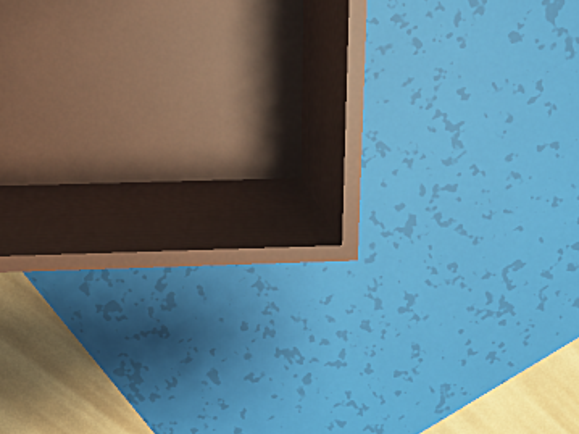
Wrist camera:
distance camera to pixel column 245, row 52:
21.9 cm
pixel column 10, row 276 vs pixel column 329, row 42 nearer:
Pixel column 329, row 42
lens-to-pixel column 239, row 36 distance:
21.8 cm
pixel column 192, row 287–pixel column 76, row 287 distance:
3.2 cm
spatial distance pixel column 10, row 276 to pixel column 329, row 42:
11.3 cm
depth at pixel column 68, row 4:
21.0 cm
